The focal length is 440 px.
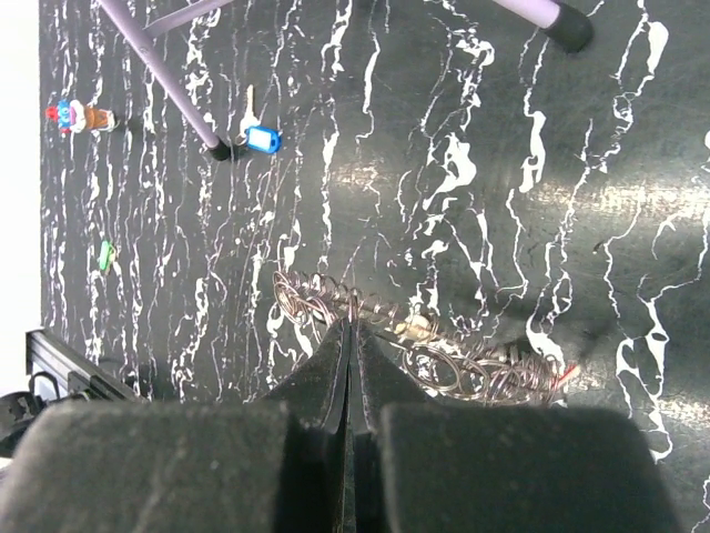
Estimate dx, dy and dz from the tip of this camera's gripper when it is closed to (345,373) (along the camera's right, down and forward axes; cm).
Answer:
(-0.1, 0.3, -5.4)

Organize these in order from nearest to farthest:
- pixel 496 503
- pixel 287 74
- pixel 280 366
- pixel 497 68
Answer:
pixel 496 503 < pixel 497 68 < pixel 287 74 < pixel 280 366

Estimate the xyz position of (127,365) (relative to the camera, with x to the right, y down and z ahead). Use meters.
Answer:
(-0.345, 0.143, 0.653)

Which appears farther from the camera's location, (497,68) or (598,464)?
(497,68)

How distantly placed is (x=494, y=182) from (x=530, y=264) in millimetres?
62

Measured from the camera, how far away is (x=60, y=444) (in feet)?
0.101

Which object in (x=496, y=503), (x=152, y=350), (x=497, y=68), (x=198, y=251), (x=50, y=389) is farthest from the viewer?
(x=50, y=389)

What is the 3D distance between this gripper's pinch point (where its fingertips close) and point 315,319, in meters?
0.267

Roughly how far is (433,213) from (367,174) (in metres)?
0.070

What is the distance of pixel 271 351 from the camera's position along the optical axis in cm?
45.3

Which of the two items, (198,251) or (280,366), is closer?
(280,366)

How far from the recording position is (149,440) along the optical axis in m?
0.031

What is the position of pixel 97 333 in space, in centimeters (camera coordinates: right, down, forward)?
(-42.6, 10.3, 71.0)

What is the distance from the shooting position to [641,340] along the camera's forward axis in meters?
0.255

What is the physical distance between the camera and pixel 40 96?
0.793 m

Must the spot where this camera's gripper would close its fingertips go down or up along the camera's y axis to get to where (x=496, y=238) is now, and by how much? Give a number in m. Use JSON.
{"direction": "up", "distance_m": 0.043}

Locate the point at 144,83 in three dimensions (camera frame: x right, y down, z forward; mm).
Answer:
(-279, -248, 571)

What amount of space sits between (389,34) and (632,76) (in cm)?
18.0

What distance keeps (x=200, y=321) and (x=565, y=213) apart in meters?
0.420

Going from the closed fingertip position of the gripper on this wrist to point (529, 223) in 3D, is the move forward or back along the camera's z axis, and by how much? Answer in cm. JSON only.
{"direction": "forward", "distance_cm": 14.0}

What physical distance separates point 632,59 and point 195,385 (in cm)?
53.5

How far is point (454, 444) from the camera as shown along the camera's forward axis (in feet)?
0.101

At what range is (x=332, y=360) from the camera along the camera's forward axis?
102 mm

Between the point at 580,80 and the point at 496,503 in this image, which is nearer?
the point at 496,503

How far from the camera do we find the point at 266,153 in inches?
17.27

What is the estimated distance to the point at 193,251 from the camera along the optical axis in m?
0.526

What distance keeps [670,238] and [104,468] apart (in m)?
0.291
